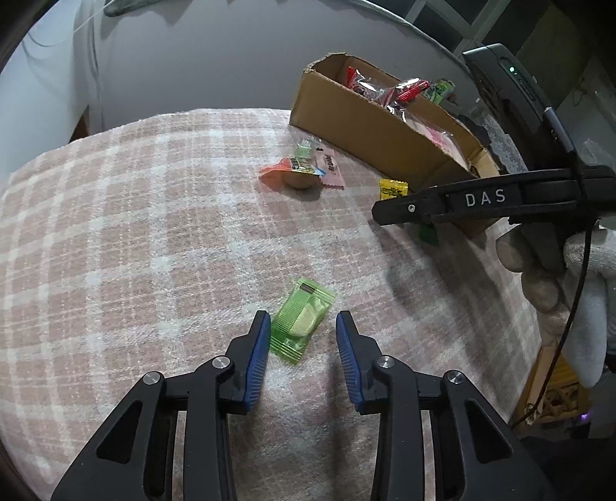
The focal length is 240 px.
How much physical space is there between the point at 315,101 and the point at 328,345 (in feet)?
0.655

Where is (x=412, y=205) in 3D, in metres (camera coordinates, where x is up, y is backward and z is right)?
(0.030, -0.129, 0.065)

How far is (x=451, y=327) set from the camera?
16.6cm

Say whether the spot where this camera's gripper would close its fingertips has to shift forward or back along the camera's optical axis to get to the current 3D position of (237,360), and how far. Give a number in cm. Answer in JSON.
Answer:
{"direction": "back", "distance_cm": 5.0}

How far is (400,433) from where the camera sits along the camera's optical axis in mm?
48

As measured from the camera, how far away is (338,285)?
0.152 meters

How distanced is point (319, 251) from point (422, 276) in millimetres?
94

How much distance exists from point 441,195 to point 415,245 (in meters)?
0.096

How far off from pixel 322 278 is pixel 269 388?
0.245ft

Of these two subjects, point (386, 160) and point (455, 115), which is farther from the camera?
point (455, 115)

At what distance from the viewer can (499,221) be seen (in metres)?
0.297

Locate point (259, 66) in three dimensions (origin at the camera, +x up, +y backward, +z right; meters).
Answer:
(0.511, -0.481, -0.118)

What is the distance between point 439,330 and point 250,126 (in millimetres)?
244

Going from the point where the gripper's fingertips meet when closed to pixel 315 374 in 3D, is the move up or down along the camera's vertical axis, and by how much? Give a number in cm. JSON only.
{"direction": "down", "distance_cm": 3.1}

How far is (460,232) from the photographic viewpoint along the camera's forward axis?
23.2cm

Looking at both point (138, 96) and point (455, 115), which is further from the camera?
point (455, 115)

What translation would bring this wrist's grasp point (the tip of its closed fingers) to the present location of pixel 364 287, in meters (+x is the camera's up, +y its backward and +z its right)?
(0.013, -0.027, 0.042)

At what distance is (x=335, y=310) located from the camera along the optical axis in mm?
143

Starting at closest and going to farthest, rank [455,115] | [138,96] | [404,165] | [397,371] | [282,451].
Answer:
[397,371], [282,451], [404,165], [138,96], [455,115]

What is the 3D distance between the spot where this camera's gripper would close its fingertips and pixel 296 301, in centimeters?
1.1

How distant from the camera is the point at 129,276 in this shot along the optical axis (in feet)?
0.365

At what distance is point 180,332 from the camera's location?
11.0 centimetres

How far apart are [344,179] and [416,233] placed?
83mm

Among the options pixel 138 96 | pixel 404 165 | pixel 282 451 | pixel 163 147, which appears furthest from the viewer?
pixel 138 96

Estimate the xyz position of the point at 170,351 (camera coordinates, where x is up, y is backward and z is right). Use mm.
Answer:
(-50, -103, -70)

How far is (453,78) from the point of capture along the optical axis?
0.642 meters

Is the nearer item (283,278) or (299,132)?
(283,278)
